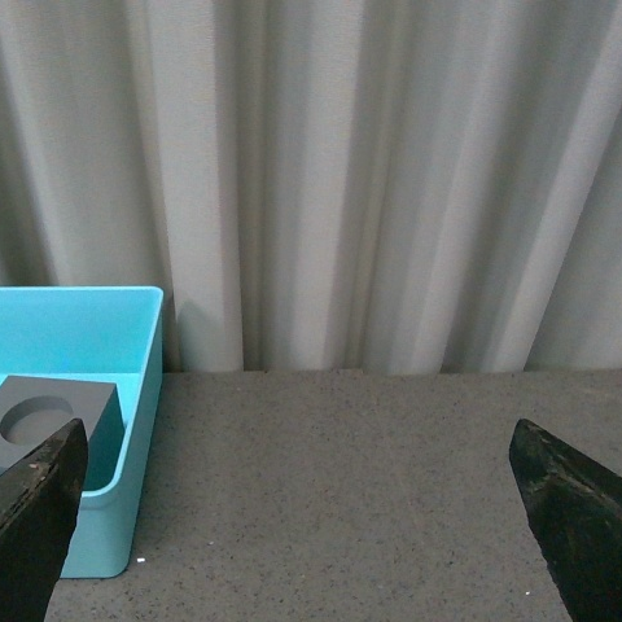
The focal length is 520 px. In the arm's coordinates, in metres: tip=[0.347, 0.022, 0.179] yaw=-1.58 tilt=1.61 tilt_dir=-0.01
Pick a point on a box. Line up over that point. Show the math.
Box: at (122, 517)
Spot straight below the gripper: below the picture
Gap right in the picture ≈ -0.094 m
Gap up in the picture ≈ 0.153 m
Picture right, in the arm's axes = (cos(yaw), sin(yaw)) = (cos(-1.58), sin(-1.58)) = (-0.009, -1.000)
Picture up, in the arm's axes = (-sin(yaw), cos(yaw)) = (1.000, -0.009)
Move = gap right × picture right + gap up × picture up = -0.094 × (-0.009, -1.000) + 0.153 × (1.000, -0.009) = (0.154, 0.093) m
Goal = tip + move = (0.347, 0.022) + (0.154, 0.093) = (0.501, 0.115) m
Distance to move = √(0.154² + 0.093²) = 0.180 m
Already lined up (within 0.02 m)? 0.180 ≥ 0.02, so no
